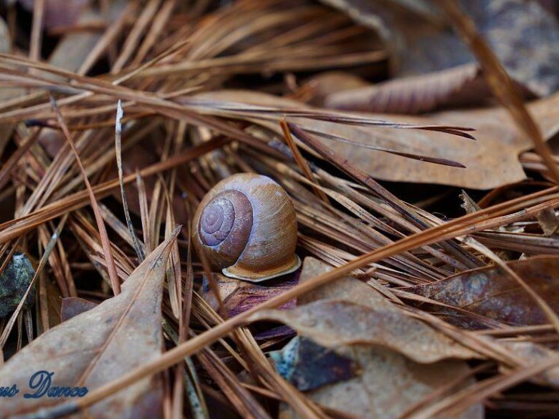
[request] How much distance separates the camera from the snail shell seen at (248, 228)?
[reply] 0.148m.
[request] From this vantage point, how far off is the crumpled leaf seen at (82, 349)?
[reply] 0.120m.
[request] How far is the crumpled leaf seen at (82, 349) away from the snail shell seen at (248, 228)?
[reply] 0.045m.
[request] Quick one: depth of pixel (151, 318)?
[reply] 0.124m.
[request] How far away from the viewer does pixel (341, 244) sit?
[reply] 0.150m.
